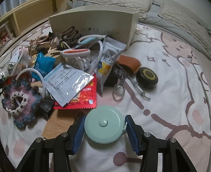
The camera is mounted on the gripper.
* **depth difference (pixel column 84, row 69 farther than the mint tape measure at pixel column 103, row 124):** 0.073 meters
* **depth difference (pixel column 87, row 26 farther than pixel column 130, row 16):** 0.060 meters
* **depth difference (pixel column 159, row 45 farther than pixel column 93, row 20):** 0.107 meters
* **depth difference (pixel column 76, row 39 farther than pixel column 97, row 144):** 0.106 meters
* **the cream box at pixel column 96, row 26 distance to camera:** 0.225 meters
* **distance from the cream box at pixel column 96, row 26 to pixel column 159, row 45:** 0.274 meters
